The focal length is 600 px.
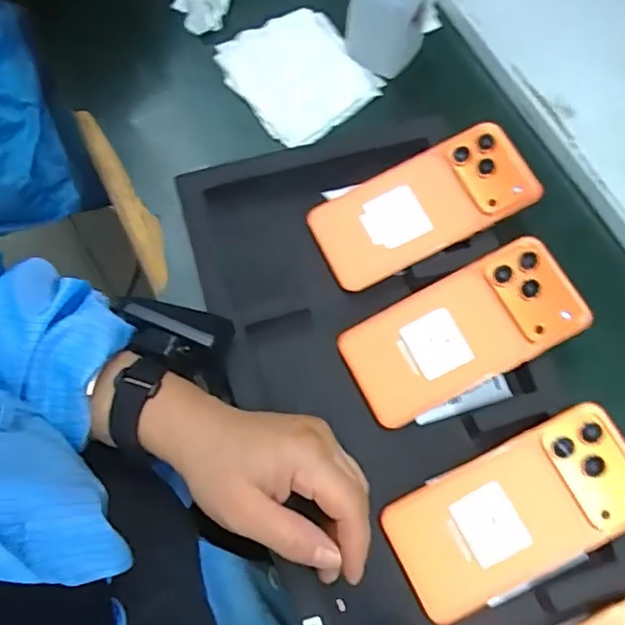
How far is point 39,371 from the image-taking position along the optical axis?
357mm

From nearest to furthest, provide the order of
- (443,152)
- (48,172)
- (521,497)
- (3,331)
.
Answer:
(3,331) < (521,497) < (443,152) < (48,172)

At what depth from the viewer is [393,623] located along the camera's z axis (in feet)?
1.250

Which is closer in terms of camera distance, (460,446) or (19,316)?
(19,316)

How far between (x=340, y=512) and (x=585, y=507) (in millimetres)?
167

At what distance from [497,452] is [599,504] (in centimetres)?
6.8

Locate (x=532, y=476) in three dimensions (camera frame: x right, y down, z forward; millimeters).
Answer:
(142, 106, 390)

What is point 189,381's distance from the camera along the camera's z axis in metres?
0.387

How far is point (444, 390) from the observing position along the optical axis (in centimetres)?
41.7

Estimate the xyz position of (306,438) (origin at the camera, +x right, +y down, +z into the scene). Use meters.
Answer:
(-0.003, 0.069, 0.329)

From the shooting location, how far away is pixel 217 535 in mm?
483

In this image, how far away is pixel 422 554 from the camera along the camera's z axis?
1.272 feet

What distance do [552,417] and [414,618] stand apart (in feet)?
0.511

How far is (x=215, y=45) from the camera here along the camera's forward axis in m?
0.543

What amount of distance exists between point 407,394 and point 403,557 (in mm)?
105

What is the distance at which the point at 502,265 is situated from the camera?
0.430 meters

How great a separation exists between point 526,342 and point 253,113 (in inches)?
11.59

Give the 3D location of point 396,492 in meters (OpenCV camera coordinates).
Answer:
(0.056, 0.120, 0.403)

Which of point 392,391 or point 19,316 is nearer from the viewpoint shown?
point 19,316

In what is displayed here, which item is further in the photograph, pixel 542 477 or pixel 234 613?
pixel 234 613

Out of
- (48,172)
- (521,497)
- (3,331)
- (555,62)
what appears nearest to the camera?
(3,331)

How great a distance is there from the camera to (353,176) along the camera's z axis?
0.479 m

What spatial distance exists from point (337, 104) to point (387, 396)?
0.259 m
